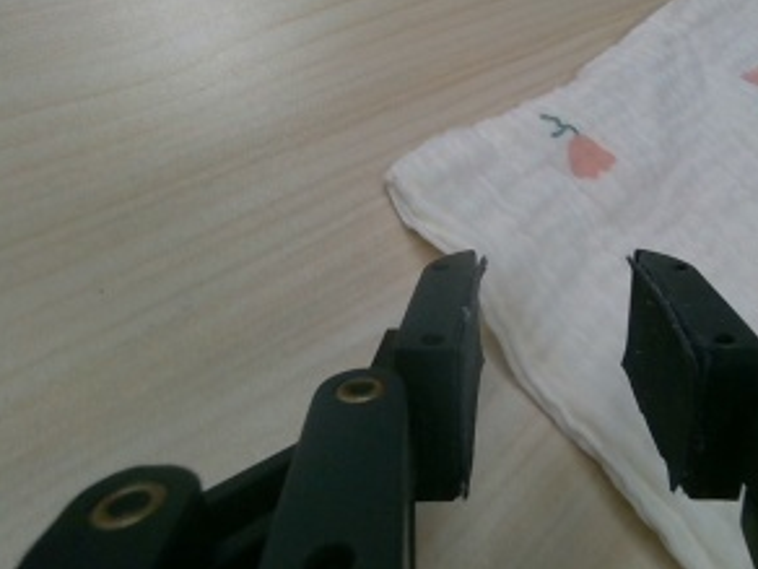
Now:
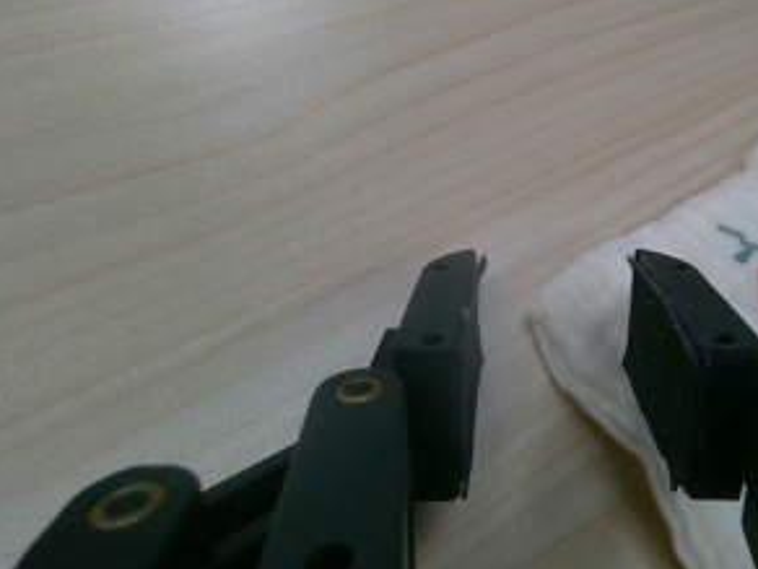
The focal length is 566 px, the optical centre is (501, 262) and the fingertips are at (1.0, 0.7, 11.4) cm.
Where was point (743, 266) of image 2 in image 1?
[556, 139]
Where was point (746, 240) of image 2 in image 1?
[561, 123]
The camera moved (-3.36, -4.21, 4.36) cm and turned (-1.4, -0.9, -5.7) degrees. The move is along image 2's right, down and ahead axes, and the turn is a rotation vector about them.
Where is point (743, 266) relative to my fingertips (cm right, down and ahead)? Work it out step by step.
Match in image 1: (556, 139)
Lens distortion: small
With the camera's turn undone = (556, 139) rotated by (1.4, 0.9, 5.7) degrees = (578, 131)
Parallax in x = 578 - 743 = -165 px
Pixels from centre = 578 - 501 = 77 px
Depth = (focal length * move right - pixels from centre * move ahead) / parallax = (566 * (-3.36) - 77 * 4.36) / (-165) = (-1901.76 - 335.72) / (-165) = -2237.48 / (-165) = 13.6 cm
Right of the camera = (x - centre x) * depth / focal length = (743 - 501) * 13.6 / 566 = 5.8 cm
Down from the camera = (y - centre y) * depth / focal length = (266 - 262) * 13.6 / 566 = 0.1 cm
Offset = (right, down, depth) - fingertips = (5.8, 0.1, 13.6) - (1.0, 0.7, 11.4) = (4.8, -0.6, 2.2) cm
Between the fingers? no
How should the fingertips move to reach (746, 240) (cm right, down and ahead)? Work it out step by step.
Match in image 1: (561, 123)
Lens distortion: small
With the camera's turn undone = (561, 123) rotated by (1.4, 0.9, 5.7) degrees = (585, 115)
Parallax in x = 585 - 746 = -161 px
Pixels from centre = 585 - 501 = 84 px
Depth = (focal length * move right - pixels from centre * move ahead) / parallax = (566 * (-3.36) - 84 * 4.36) / (-161) = (-1901.76 - 366.24) / (-161) = -2268 / (-161) = 14.1 cm
Right of the camera = (x - centre x) * depth / focal length = (746 - 501) * 14.1 / 566 = 6.1 cm
Down from the camera = (y - centre y) * depth / focal length = (240 - 262) * 14.1 / 566 = -0.5 cm
Offset = (right, down, depth) - fingertips = (6.1, -0.5, 14.1) - (1.0, 0.7, 11.4) = (5.1, -1.2, 2.7) cm
Between the fingers? no
